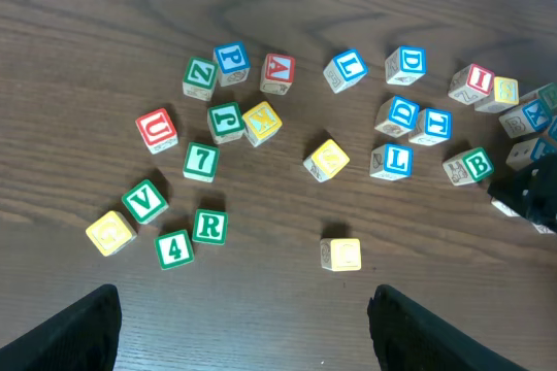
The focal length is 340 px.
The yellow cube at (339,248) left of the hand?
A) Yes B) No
B

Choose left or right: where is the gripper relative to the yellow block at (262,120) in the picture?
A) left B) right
A

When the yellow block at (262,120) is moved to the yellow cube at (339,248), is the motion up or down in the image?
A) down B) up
A

